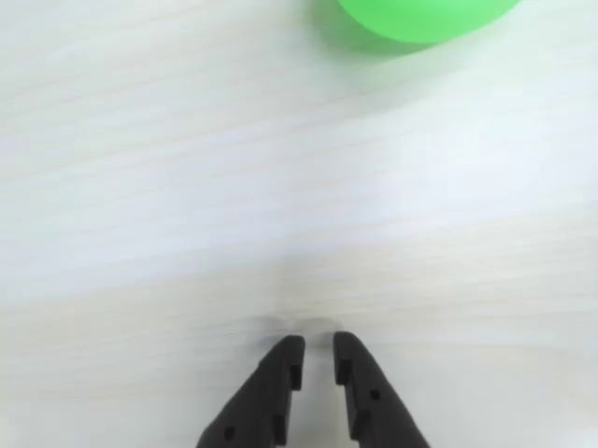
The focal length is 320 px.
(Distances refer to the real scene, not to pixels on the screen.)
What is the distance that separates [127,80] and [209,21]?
4.2cm

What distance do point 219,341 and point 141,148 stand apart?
3.43 inches

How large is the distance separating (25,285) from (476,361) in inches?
7.49

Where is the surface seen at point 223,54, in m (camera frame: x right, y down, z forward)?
(-0.020, -0.077, 0.132)

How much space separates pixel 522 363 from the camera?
0.386ft

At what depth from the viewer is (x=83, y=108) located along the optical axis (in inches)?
5.57

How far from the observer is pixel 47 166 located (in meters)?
0.145

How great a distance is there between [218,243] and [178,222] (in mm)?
19

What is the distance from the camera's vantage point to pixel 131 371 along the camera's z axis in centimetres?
13.9

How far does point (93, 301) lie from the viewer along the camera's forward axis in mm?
142

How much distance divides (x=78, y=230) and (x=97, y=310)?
0.036 meters

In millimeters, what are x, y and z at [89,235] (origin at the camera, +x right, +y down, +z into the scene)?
(-80, -4, 142)

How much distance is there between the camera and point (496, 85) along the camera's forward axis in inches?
4.58

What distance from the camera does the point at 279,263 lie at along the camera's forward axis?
0.129 m

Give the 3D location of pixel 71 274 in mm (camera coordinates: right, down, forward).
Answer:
(-89, 13, 143)

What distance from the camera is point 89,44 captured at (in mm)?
141

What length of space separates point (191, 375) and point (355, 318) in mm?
72

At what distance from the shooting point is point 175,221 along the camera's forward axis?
0.136 metres
